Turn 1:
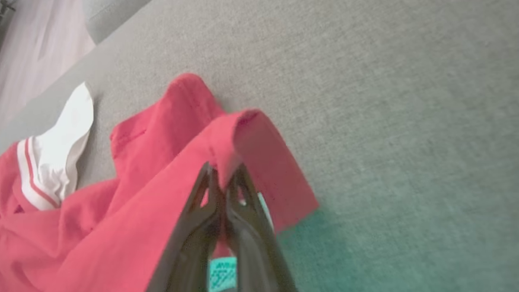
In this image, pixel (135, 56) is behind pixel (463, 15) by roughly 5.0 inches.
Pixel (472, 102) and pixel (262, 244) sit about 4.9 inches from each other.
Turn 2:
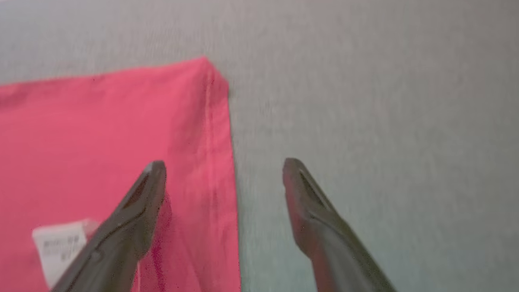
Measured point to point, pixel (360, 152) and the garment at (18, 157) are 9.3 inches apart.
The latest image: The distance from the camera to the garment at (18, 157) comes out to 7.4 inches.
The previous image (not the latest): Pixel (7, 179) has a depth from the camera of 10.7 inches.
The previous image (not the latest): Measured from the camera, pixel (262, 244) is 2.8 inches away.
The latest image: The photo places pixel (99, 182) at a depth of 7.0 inches.
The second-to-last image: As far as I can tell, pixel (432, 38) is 6.2 inches from the camera.
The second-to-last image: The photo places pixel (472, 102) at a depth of 5.5 inches.
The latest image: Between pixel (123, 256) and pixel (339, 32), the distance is 9.9 inches.
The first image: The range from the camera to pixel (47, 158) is 10.0 inches.
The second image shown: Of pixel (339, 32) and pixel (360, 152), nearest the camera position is pixel (360, 152).
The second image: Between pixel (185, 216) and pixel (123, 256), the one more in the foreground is pixel (123, 256).
